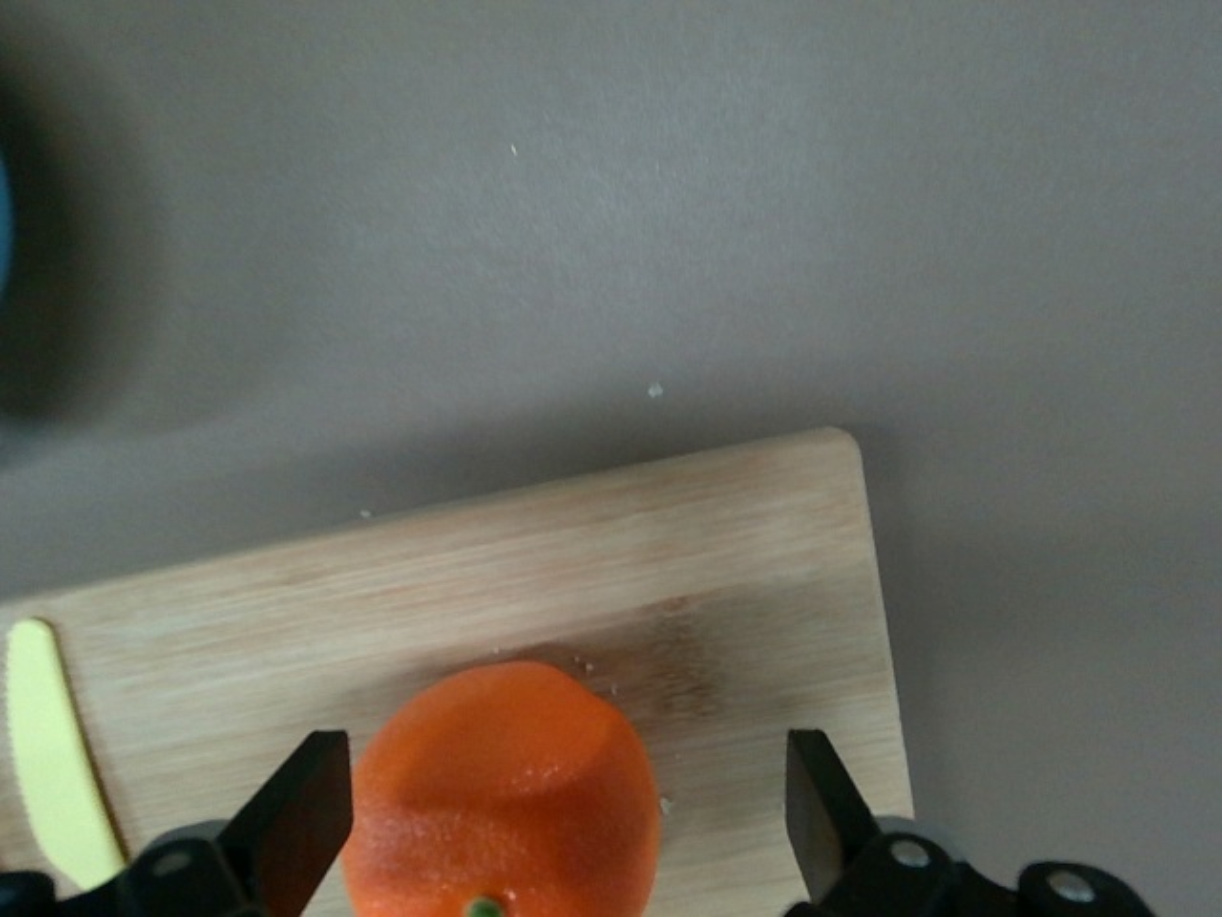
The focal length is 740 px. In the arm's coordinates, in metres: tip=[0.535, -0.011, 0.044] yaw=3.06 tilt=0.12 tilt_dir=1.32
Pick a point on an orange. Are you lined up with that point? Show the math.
Orange: pixel (558, 774)
Going straight down, the gripper lands at: (571, 742)
Error right in the picture ≈ -0.003 m
Error up in the picture ≈ -0.004 m
Picture right, in the arm's axes = (cos(yaw), sin(yaw)) = (cos(3.06), sin(3.06)) = (-0.997, 0.082)
Picture up, in the arm's axes = (-sin(yaw), cos(yaw)) = (-0.082, -0.997)
Move = error right × picture right + error up × picture up = -0.003 × (-0.997, 0.082) + (-0.004) × (-0.082, -0.997) = (0.003, 0.004) m
New position = tip + move = (0.535, -0.011) + (0.003, 0.004) = (0.538, -0.007) m
Distance to move = √(0.003² + 0.004²) = 0.005 m
Lined up (within 0.02 m)? 0.005 < 0.02, so yes
